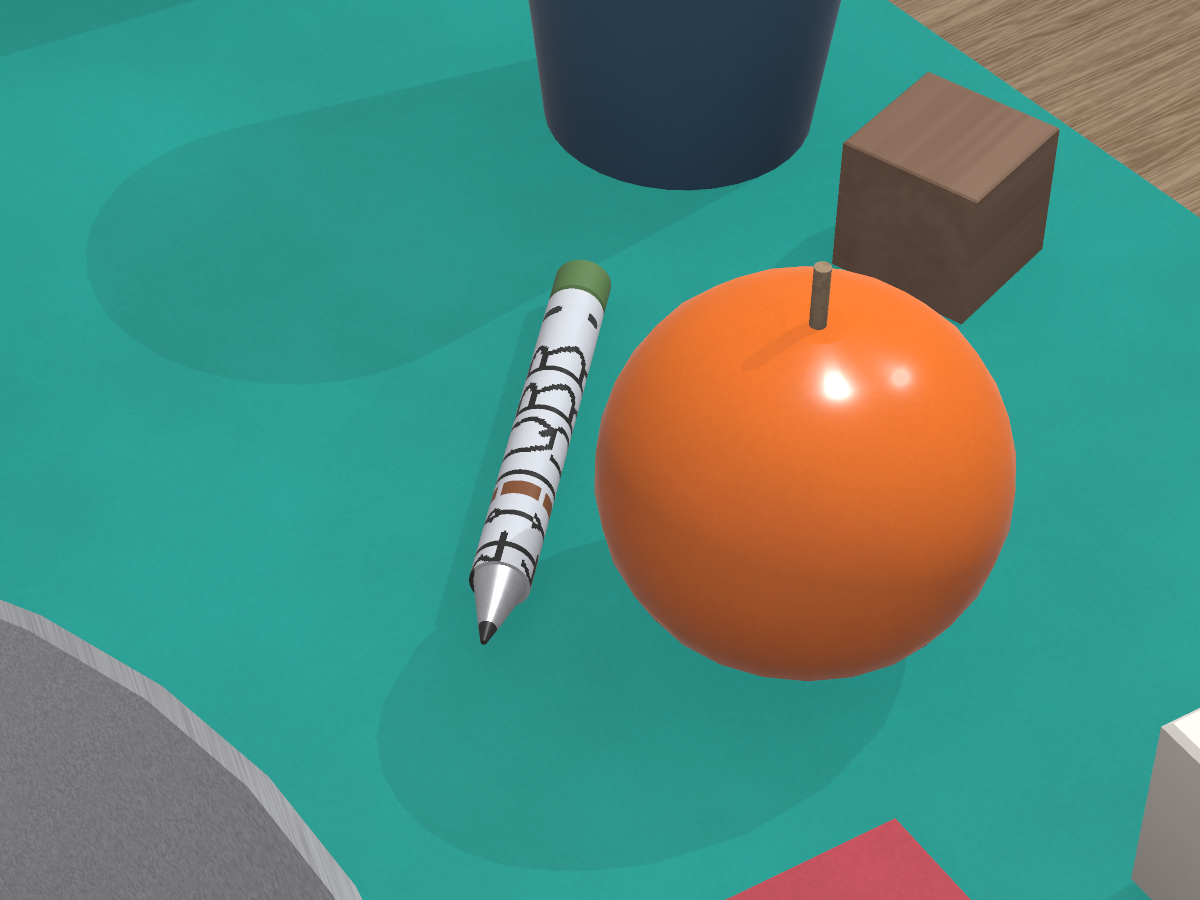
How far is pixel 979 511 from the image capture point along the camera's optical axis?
46.4 centimetres

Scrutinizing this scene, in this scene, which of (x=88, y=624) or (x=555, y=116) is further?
(x=555, y=116)

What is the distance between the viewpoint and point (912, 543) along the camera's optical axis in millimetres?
457

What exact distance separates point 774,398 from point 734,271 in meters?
0.108

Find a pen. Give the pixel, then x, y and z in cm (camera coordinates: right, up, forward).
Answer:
[538, 444], at (-0.9, 0.1, 51.4)

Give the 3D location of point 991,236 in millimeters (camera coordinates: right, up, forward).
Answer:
(64, 35, 547)

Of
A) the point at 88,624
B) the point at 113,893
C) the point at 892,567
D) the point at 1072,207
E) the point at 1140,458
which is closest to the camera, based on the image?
the point at 113,893

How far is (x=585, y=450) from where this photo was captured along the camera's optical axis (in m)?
0.527

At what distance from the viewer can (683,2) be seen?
21.49 inches

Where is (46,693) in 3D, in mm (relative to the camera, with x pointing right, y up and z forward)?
(-71, -31, 430)

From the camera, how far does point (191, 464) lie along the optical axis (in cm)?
52.2

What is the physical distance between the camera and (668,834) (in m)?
0.468

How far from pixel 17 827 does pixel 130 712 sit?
0.025 metres

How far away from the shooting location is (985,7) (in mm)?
2222

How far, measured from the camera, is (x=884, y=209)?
0.549 metres

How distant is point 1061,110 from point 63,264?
1.635 m

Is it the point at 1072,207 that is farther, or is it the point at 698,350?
the point at 1072,207

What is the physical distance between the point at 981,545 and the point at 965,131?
106 millimetres
